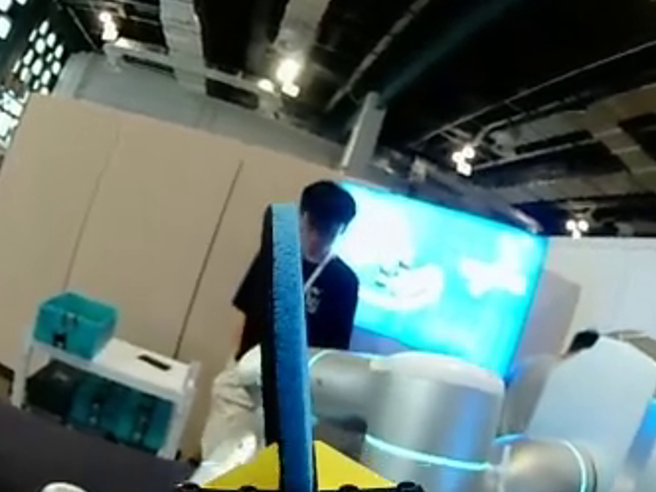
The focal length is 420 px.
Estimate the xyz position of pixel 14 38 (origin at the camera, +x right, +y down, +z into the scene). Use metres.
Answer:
(-4.972, -3.576, 4.771)

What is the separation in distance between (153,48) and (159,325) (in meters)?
6.009

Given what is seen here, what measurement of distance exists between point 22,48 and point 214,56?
3382 mm

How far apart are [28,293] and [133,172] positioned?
974 mm

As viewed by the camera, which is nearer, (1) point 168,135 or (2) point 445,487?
(2) point 445,487

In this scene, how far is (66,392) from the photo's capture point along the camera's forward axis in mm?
1484

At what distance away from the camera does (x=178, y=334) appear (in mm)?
2078

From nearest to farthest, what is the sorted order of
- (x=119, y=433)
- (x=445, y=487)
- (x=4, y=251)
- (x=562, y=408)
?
(x=445, y=487) < (x=562, y=408) < (x=119, y=433) < (x=4, y=251)

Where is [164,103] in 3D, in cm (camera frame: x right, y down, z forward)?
(-275.4, -250.9, 654.0)

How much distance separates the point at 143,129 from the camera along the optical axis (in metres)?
2.126

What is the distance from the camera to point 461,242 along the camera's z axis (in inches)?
70.33

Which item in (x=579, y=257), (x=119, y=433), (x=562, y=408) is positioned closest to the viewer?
(x=562, y=408)

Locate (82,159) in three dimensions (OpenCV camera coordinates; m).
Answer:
(-1.401, -0.533, 2.078)

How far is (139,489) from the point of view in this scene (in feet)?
2.445

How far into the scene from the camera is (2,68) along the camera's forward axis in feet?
15.591

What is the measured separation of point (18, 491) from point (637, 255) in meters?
3.368

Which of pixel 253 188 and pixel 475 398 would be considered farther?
pixel 253 188

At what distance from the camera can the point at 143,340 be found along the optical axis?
6.743 ft

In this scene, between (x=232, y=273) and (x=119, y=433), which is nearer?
(x=119, y=433)

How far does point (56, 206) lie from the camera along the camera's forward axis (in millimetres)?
2048

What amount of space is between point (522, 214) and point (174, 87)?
6338 mm

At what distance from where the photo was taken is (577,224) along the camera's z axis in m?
6.019

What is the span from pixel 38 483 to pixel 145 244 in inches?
64.19
